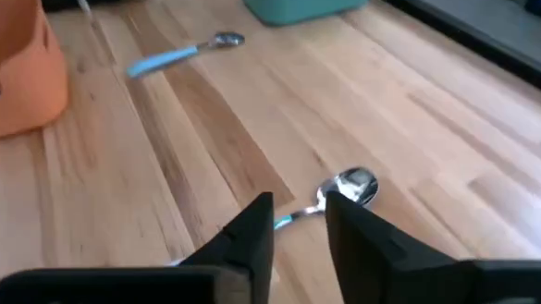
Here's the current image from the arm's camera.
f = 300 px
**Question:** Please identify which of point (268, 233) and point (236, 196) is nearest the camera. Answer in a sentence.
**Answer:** Point (268, 233) is closer.

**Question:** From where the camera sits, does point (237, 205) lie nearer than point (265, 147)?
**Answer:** Yep

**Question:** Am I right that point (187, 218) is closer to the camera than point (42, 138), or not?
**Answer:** Yep

